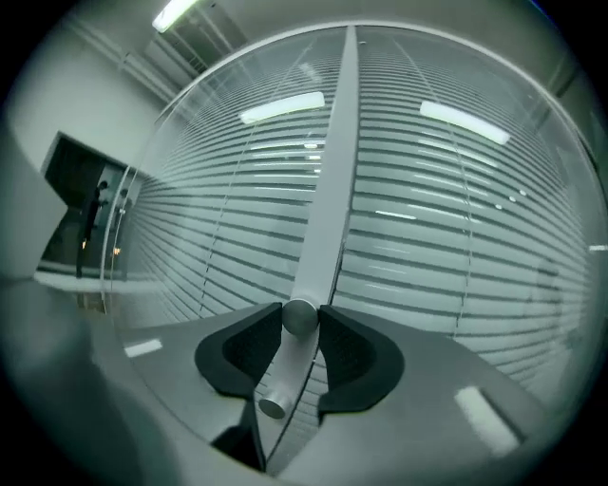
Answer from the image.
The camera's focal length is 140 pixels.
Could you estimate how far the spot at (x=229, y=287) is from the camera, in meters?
0.183 meters
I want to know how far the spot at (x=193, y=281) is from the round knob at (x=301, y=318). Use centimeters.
21.0 centimeters
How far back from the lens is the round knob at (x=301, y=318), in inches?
4.4 inches
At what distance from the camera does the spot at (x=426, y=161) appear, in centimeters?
12.2 centimeters
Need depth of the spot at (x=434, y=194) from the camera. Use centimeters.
11.6 centimeters
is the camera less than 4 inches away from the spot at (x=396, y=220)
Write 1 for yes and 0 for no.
0
